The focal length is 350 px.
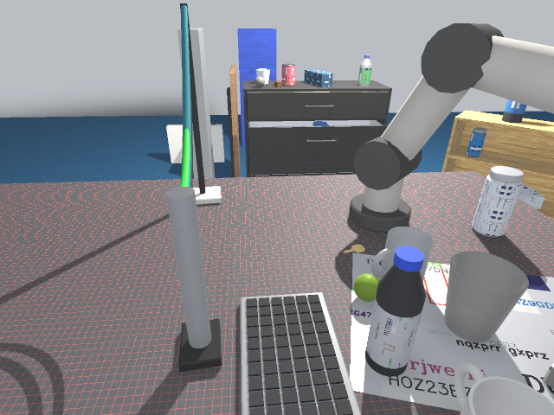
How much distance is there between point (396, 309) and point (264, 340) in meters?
0.178

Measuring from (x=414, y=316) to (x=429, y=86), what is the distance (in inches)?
15.63

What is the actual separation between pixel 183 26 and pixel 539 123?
1595mm

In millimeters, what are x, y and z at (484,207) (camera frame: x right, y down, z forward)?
(421, 1, 702)

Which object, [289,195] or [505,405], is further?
[289,195]

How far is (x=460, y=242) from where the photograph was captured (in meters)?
0.699

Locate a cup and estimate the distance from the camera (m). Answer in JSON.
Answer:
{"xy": [476, 303], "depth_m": 0.441}

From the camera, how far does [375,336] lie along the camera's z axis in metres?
0.418

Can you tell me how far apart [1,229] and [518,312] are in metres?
0.977

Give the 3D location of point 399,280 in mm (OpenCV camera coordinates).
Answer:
(133, 79, 375)

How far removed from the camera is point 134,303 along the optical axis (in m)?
0.540

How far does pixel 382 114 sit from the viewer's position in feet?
6.382

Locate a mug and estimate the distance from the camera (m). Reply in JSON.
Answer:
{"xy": [498, 395], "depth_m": 0.344}

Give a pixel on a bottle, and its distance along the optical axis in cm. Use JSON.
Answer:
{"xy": [396, 313], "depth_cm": 38.3}

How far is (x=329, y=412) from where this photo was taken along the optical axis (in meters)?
0.372

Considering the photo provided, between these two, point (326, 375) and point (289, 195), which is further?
point (289, 195)

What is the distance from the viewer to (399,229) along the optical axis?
1.953 ft

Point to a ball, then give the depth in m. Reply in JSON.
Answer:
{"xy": [366, 287], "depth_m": 0.523}

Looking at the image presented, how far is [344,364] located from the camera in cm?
43.1

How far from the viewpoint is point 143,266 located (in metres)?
0.621
